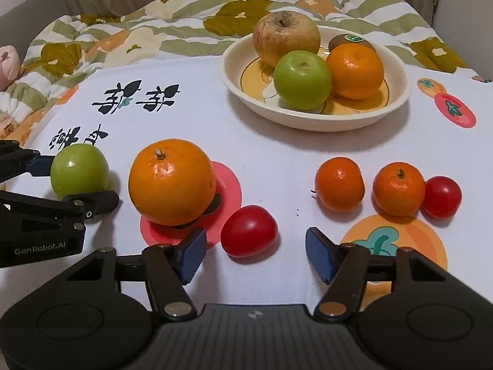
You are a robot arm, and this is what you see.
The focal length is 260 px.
(1) Let's figure out how wide the big green apple at (302,75) is. Round it. Tell me briefly.
Solution: I'd estimate 5 centimeters.
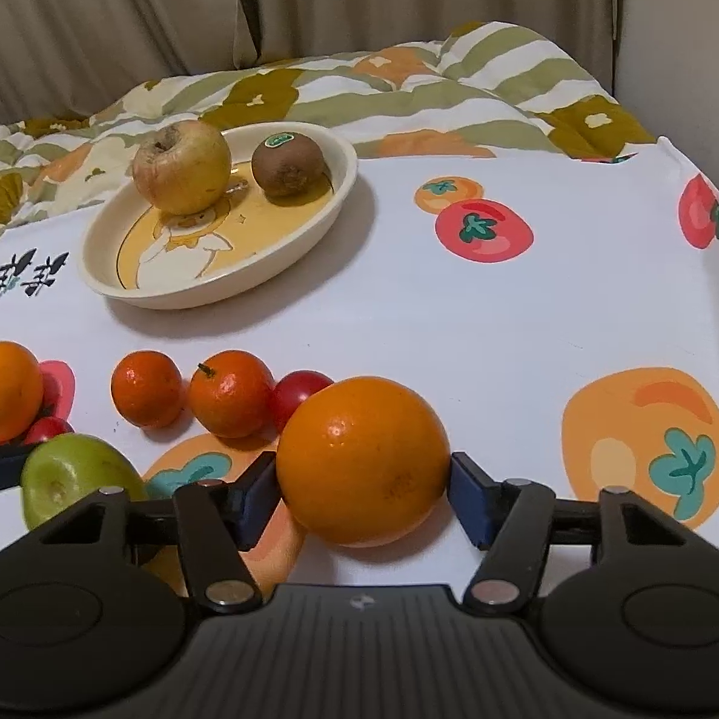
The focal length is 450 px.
(2) Let's figure out how wide the orange at (361,453) is. Round it. Tell me briefly.
Solution: I'd estimate 5 centimeters.
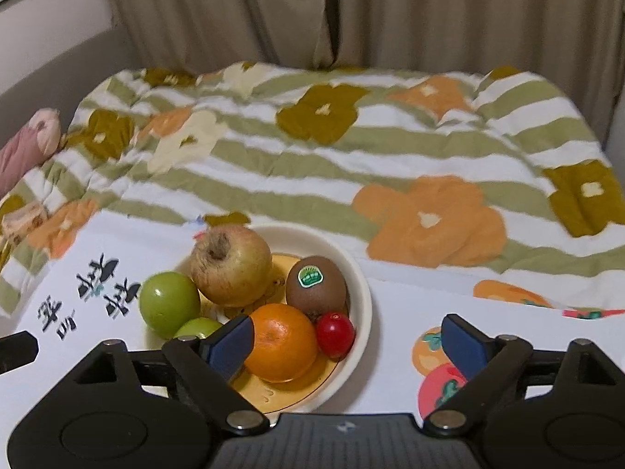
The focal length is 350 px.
(3) Let's figure out how wide the kiwi is. Round it. Tell me briefly.
Solution: I'd estimate 5 centimeters.
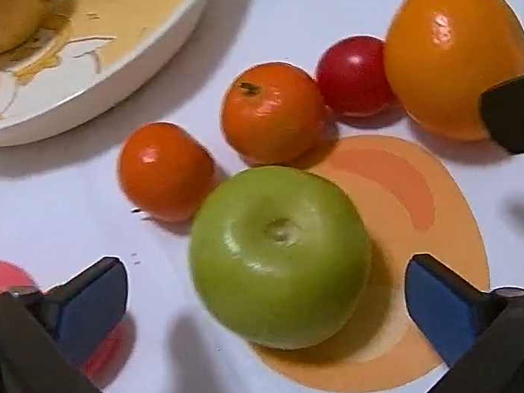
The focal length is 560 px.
(4) Let's figure out how wide the large green apple at (280,242) is. Round it. Tell me briefly.
Solution: I'd estimate 5 centimeters.
